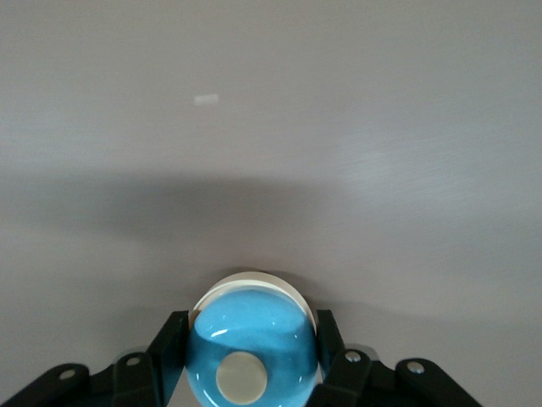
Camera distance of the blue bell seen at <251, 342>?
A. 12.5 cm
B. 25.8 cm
A
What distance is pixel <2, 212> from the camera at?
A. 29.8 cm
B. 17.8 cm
B
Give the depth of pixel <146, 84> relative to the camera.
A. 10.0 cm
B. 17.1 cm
B
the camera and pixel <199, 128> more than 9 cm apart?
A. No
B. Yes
B
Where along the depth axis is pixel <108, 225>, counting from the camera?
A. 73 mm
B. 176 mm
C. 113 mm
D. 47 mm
B
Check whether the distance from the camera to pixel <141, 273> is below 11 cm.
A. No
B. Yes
A
